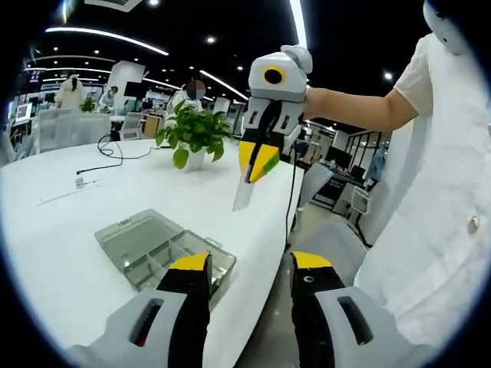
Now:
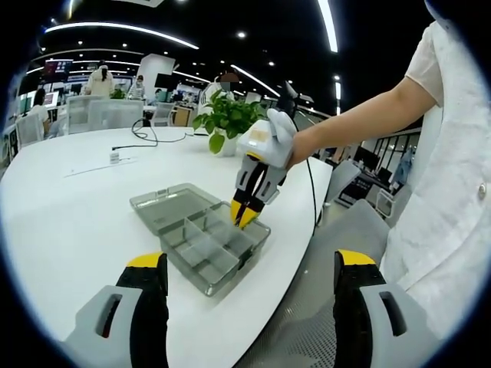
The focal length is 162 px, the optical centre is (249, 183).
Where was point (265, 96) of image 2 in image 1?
[234, 101]
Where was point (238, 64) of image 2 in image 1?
[207, 69]
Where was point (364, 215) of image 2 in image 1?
[336, 232]
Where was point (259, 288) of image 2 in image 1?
[231, 318]
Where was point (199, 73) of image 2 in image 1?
[169, 79]
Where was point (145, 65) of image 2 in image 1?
[115, 73]
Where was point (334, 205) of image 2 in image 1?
[308, 207]
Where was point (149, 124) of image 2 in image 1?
[118, 136]
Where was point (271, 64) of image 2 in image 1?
[239, 68]
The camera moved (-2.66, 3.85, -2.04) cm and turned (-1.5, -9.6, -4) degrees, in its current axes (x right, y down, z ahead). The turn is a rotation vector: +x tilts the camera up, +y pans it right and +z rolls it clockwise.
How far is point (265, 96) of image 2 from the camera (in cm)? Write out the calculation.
In image 1: (234, 101)
Lens distortion: too large to triangulate
Depth by eye ≈ 531.1 cm
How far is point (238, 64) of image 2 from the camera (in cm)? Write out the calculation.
In image 1: (207, 69)
Lens distortion: too large to triangulate
Depth by eye ≈ 412.3 cm
